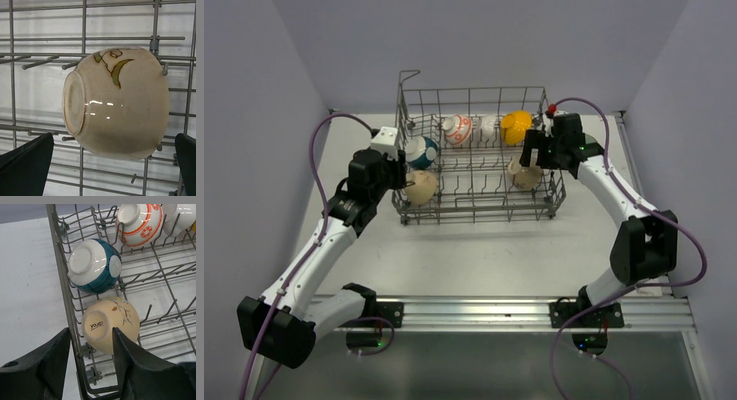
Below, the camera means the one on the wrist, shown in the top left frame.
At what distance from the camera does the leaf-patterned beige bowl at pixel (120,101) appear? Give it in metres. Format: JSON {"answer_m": 0.169}
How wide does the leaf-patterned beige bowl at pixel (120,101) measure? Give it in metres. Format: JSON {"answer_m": 0.096}
